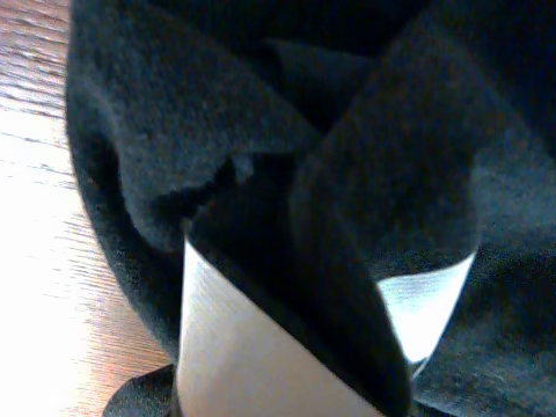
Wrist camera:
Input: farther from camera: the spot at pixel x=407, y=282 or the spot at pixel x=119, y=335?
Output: the spot at pixel x=119, y=335
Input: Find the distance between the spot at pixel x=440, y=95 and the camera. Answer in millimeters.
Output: about 81 millimetres
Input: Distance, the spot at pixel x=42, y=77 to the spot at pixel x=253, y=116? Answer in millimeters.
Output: about 50 millimetres
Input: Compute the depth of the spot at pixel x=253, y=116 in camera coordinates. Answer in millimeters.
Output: about 79 millimetres
